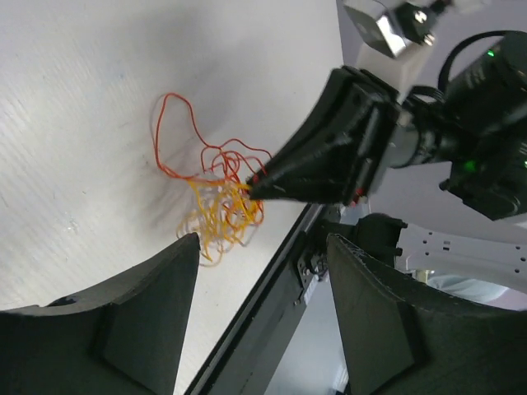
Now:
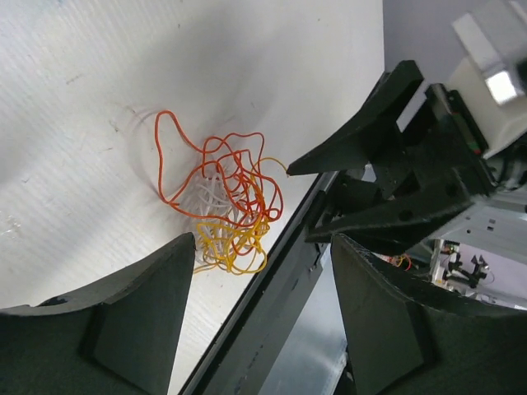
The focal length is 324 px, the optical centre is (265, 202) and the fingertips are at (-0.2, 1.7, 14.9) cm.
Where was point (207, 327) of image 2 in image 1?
[203, 345]
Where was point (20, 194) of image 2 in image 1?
[80, 202]
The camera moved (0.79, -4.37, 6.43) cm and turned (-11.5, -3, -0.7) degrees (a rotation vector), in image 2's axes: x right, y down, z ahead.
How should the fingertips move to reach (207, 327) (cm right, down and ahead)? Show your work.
In image 1: (203, 345)
Lens distortion: small
Corrected for the turn = (203, 345) rotated by (11.5, 3, 0.7) degrees = (223, 271)
Parallax in y = 271 − 327 = -56 px
Pixels from centre = 271 − 202 = 69 px
Depth = (focal length × move down − pixels from centre × move ahead) ÷ parallax = (324 × (-4.37) − 69 × 6.43) ÷ (-56) = (-1415.88 − 443.67) ÷ (-56) = -1859.55 ÷ (-56) = 33.2 cm
Right of the camera = (x − centre x) × depth ÷ focal length = (207 − 265) × 33.2 ÷ 324 = -5.9 cm
Down from the camera = (y − centre y) × depth ÷ focal length = (327 − 202) × 33.2 ÷ 324 = 12.8 cm
From the fingertips = (right, down, depth) − fingertips = (-5.9, 12.8, 33.2) − (-0.2, 1.7, 14.9) = (-5.7, 11.1, 18.3) cm
Would closing now pinch that exact spot? no
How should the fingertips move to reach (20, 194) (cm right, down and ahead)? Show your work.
In image 1: (80, 202)
Lens distortion: small
Corrected for the turn = (80, 202) rotated by (11.5, 3, 0.7) degrees = (99, 135)
Parallax in x = 99 − 20 = 79 px
Pixels from centre = 99 − 265 = -166 px
Depth = (focal length × move right − pixels from centre × move ahead) ÷ parallax = (324 × 0.79 − (-166) × 6.43) ÷ 79 = (255.96 − (-1067.38)) ÷ 79 = 1323.34 ÷ 79 = 16.8 cm
Right of the camera ≈ -12.9 cm
Down from the camera ≈ -0.4 cm
From the fingertips = (right, down, depth) − fingertips = (-12.9, -0.4, 16.8) − (-0.2, 1.7, 14.9) = (-12.7, -2.1, 1.9) cm
Would closing now pinch that exact spot? no
